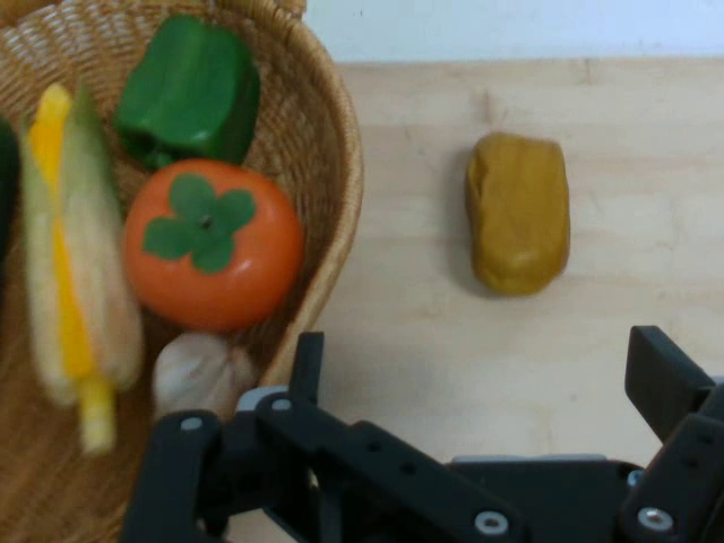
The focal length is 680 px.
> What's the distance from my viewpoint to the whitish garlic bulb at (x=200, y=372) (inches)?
12.9
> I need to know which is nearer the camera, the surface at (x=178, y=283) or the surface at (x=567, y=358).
surface at (x=178, y=283)
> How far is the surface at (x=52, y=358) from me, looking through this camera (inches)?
13.1
